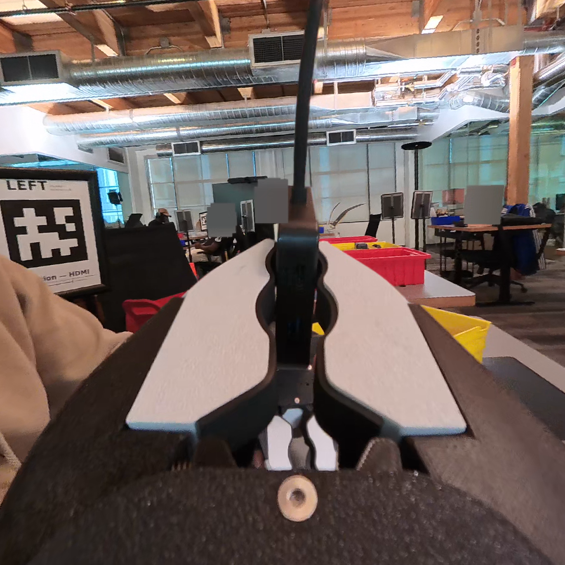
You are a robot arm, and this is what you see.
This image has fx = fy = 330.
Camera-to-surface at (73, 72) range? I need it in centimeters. about 355.9 centimetres
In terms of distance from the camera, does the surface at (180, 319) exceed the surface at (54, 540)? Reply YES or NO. YES
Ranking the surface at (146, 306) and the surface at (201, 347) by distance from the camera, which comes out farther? the surface at (146, 306)
